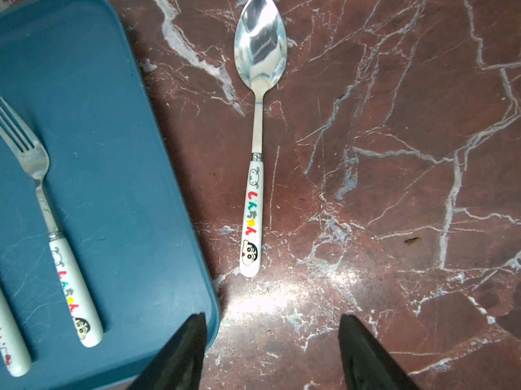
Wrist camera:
The tray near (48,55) lies to the gripper's left.
The approach depth from the fingertips to the tray is about 13.4 cm.
The fingertips would draw even with the fork near (24,143) after a forward move of 10.8 cm.
To aim the arm at the fork near (24,143), jog it 19.1 cm to the left and 4.6 cm up.
